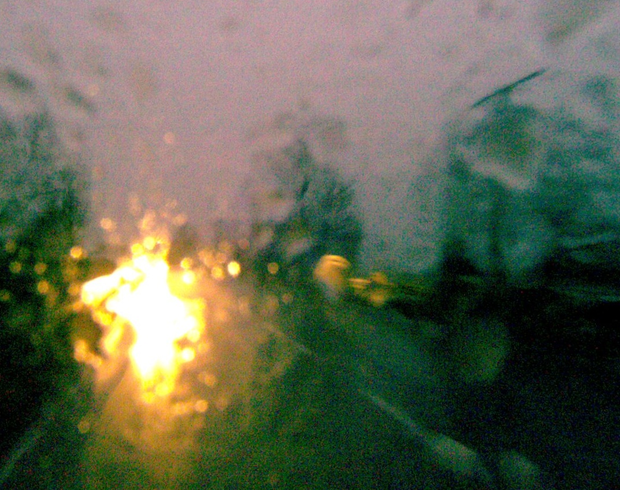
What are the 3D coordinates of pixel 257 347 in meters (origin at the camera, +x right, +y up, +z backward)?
(-1.01, -1.83, -9.36)

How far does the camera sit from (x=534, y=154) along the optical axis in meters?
39.2

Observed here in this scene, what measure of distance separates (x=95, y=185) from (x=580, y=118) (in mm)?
31040

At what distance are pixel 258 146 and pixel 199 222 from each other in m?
14.9

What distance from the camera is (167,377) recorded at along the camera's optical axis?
698 cm

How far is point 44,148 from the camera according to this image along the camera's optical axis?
25023mm

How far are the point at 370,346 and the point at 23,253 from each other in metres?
25.8

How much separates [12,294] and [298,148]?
4314 cm

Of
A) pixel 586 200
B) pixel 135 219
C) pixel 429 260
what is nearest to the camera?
pixel 135 219

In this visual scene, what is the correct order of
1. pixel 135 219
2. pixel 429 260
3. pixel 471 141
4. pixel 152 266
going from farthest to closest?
pixel 429 260 → pixel 152 266 → pixel 471 141 → pixel 135 219

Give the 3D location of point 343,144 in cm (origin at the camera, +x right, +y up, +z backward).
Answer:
(320, 1196, -6655)

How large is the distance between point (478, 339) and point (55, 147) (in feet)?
77.2

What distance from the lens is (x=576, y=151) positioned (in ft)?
132

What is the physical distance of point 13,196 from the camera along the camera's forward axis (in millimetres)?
31602

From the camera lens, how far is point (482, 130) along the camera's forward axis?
19.9 meters

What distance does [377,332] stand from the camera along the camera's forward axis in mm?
11243

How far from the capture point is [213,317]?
2.60m

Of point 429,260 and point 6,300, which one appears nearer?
point 6,300

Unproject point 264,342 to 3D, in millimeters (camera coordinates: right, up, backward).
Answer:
(-925, -1816, -9807)

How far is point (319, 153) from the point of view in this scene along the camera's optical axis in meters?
64.4

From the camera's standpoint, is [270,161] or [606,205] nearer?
[606,205]

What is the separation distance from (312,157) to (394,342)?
53202mm

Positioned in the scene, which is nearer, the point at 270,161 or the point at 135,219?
the point at 135,219
